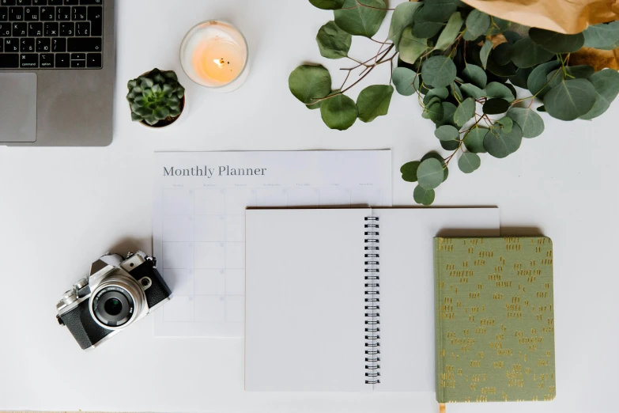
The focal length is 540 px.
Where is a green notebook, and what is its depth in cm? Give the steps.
Pixel: (494, 320)
Opposite edges: (492, 239), (496, 400)
Span in the image = sqrt((496 - 492)^2 + (400 - 239)^2) = 161 px
True span ≈ 18.3 cm
Depth = focal length * true span / span in the image = 540 * 18.3 / 161 = 61.4 cm
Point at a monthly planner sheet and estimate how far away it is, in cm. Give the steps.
Pixel: (221, 221)
Opposite edges: (155, 312), (387, 150)
Span in the image = sqrt((387 - 155)^2 + (312 - 150)^2) = 283 px
True span ≈ 33.1 cm
Depth = focal length * true span / span in the image = 540 * 33.1 / 283 = 63.2 cm
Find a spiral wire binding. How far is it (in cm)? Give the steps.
Pixel: (372, 301)
Opposite edges: (372, 217), (372, 383)
Span in the image = 383 - 217 = 166 px
True span ≈ 19.1 cm
Depth = focal length * true span / span in the image = 540 * 19.1 / 166 = 62.1 cm
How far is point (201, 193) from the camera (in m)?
0.629
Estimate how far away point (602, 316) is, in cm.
62.4
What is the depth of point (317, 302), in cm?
62.3
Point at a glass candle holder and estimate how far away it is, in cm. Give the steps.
Pixel: (216, 56)
Opposite edges: (194, 27), (239, 87)
Span in the image = sqrt((239 - 194)^2 + (87 - 27)^2) = 75 px
True span ≈ 8.3 cm
Depth = focal length * true span / span in the image = 540 * 8.3 / 75 = 59.8 cm
